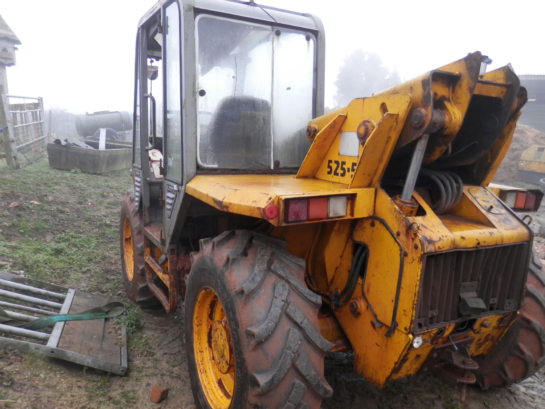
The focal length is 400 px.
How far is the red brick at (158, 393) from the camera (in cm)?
272.5
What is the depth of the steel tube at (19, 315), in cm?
303.1
